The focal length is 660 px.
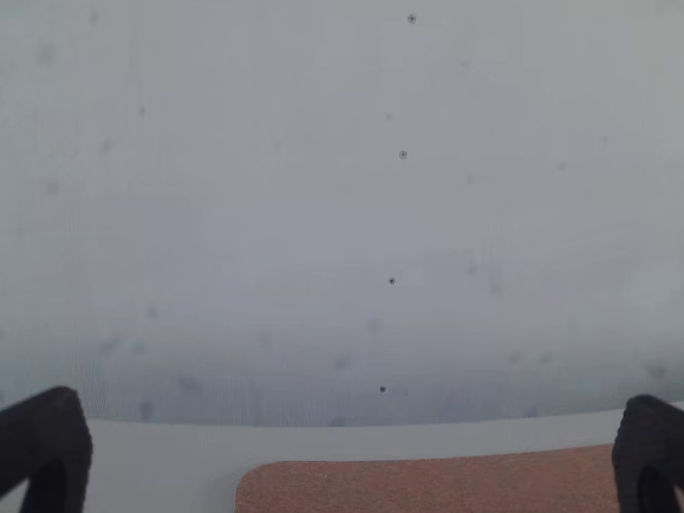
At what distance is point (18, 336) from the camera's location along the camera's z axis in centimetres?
76.5

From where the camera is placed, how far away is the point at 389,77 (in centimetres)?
68.9

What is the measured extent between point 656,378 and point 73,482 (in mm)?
932

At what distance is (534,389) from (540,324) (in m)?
0.10

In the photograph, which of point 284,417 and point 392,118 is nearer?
point 392,118

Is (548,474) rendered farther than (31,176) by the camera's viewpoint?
No

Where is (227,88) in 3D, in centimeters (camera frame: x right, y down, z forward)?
(-12.5, -18.4, 68.2)

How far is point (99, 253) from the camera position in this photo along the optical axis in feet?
2.41

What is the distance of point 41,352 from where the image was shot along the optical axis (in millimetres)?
775

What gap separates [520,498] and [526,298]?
402 millimetres

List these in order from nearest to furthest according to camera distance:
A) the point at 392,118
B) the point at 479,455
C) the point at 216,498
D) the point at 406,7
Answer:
the point at 216,498 → the point at 479,455 → the point at 406,7 → the point at 392,118

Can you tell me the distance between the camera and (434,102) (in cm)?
70.1

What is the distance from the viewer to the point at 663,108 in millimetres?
714

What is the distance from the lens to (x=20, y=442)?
0.235 ft

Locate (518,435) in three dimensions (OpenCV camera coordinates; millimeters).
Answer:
(144, 146, 501)

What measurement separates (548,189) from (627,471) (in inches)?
27.45

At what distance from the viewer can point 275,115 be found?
0.70 m

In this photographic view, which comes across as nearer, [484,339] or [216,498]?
[216,498]

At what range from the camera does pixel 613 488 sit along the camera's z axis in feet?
1.41

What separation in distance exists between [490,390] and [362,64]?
0.45 metres

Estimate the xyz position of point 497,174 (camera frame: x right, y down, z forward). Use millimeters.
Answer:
(180, -96, 735)

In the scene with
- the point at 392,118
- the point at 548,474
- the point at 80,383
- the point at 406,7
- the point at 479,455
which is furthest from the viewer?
the point at 80,383

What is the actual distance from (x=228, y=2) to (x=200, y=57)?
6.8 cm
